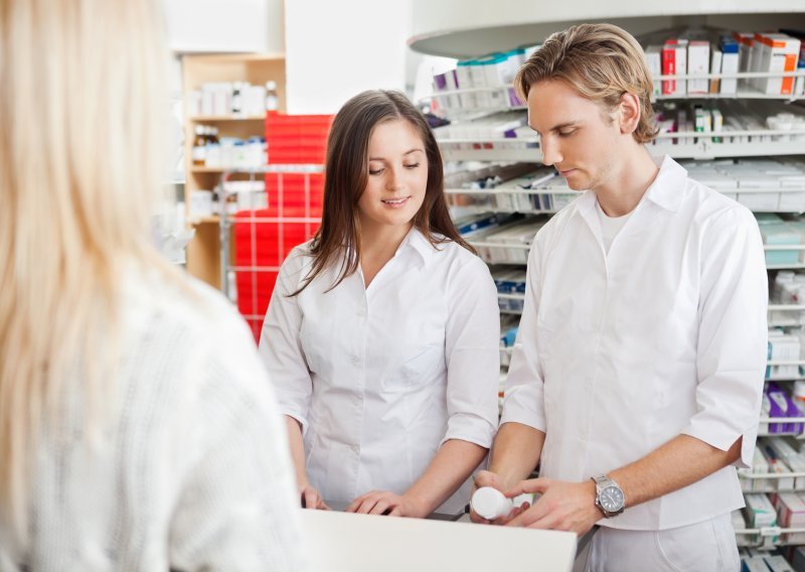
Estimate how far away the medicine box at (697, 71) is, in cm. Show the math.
Edges: (698, 40), (698, 95)
Actual span ≈ 12.8 cm
Apparent span = 95 - 40 = 55 px
Focal length ≈ 850 px
Depth = focal length * actual span / apparent span = 850 * 12.8 / 55 = 197.8 cm
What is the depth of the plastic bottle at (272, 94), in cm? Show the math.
Edges: (271, 80), (272, 111)
Actual span ≈ 27.1 cm
Apparent span = sqrt((272 - 271)^2 + (111 - 80)^2) = 31 px
Depth = focal length * actual span / apparent span = 850 * 27.1 / 31 = 743.1 cm
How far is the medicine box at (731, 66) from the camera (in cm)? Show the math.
Edges: (731, 37), (729, 94)
Actual span ≈ 13.6 cm
Apparent span = sqrt((731 - 729)^2 + (94 - 37)^2) = 57 px
Depth = focal length * actual span / apparent span = 850 * 13.6 / 57 = 202.8 cm
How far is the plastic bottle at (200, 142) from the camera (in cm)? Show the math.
Edges: (199, 124), (198, 163)
Actual span ≈ 34.9 cm
Apparent span = sqrt((199 - 198)^2 + (163 - 124)^2) = 39 px
Depth = focal length * actual span / apparent span = 850 * 34.9 / 39 = 760.6 cm
